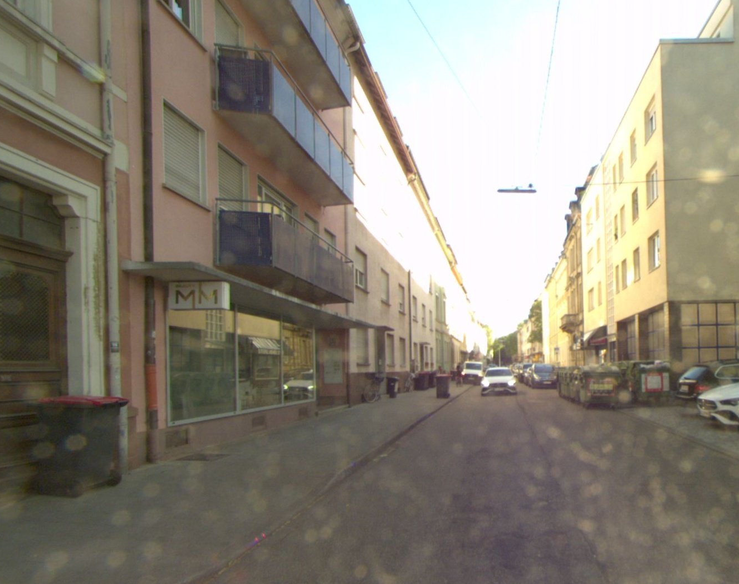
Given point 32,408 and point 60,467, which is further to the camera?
point 32,408

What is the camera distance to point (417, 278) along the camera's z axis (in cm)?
3168

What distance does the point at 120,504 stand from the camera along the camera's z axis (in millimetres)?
6423

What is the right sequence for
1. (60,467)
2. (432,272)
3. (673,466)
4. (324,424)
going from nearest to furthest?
1. (60,467)
2. (673,466)
3. (324,424)
4. (432,272)

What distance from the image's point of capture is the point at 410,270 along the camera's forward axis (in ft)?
95.3

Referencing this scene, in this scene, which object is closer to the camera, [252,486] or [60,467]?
[60,467]

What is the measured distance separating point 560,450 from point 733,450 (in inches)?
123

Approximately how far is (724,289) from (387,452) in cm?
1514

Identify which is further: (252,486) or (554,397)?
(554,397)

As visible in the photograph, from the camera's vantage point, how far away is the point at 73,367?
7.14m

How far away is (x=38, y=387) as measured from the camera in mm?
6884

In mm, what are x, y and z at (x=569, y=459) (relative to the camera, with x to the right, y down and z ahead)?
(3331, 2782, 7719)

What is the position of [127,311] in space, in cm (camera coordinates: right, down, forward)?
(-308, 34, 801)

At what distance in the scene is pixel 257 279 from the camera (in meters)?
10.7

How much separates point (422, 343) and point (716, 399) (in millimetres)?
23115

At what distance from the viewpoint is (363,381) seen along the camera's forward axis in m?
18.8

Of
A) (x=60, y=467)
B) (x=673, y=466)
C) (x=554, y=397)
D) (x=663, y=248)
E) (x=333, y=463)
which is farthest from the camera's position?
(x=554, y=397)

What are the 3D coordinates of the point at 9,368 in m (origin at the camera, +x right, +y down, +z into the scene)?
(-3.69, 0.91, 6.63)

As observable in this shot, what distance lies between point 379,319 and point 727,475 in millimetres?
16286

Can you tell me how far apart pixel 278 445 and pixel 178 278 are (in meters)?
3.98

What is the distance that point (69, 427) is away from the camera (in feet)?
20.4

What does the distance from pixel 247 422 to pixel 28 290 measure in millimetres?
4788

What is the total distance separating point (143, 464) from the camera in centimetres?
786
